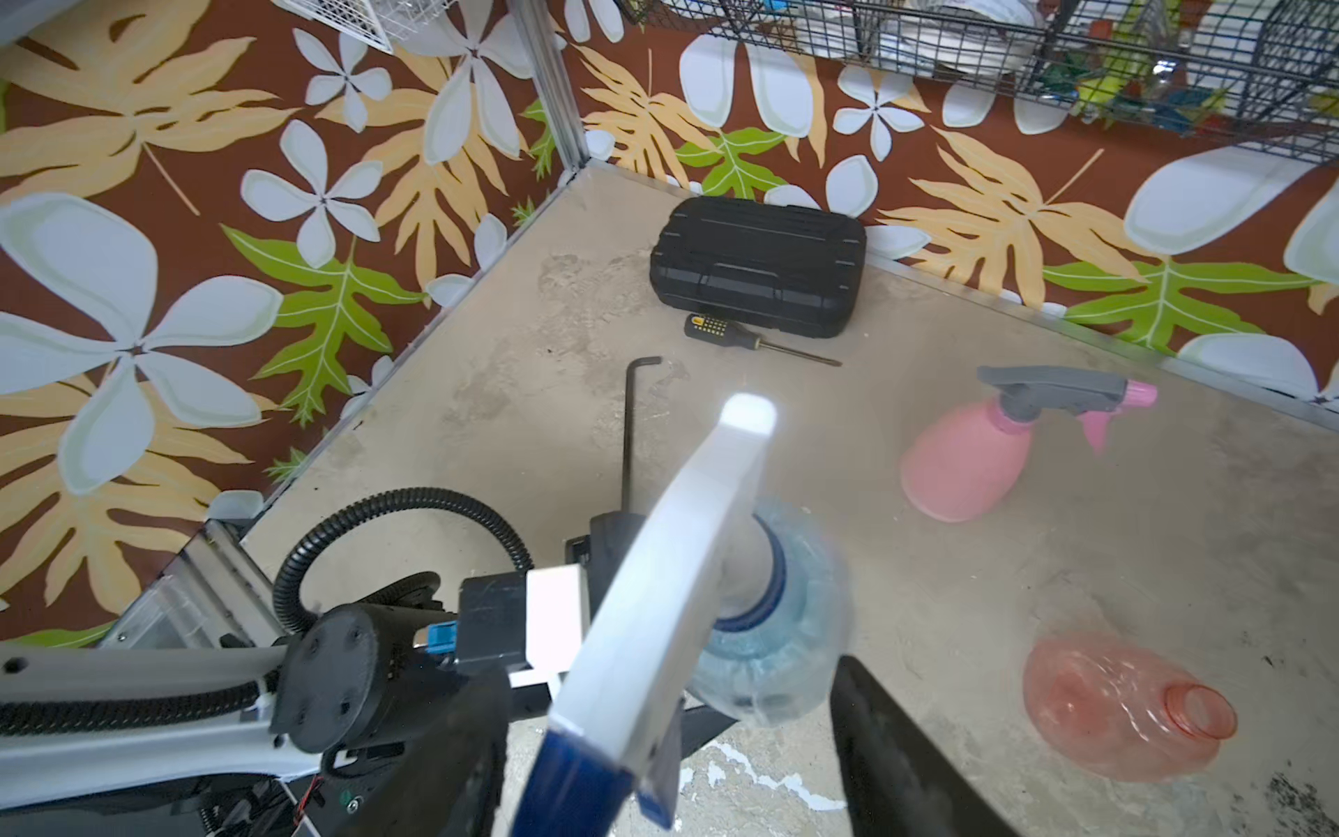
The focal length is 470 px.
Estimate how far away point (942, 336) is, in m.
0.548
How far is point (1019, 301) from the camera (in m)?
0.573
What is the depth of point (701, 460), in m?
0.090
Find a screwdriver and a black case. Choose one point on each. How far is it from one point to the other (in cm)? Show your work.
Screwdriver: pixel (708, 329), depth ≈ 57.3 cm
Black case: pixel (764, 266), depth ≈ 54.3 cm
Difference across the image ≈ 8.9 cm
Depth difference = 57.3 − 54.3 = 3.0 cm
Distance = √(difference across the image² + depth difference²) = √(8.9² + 3.0²) = 9.4 cm
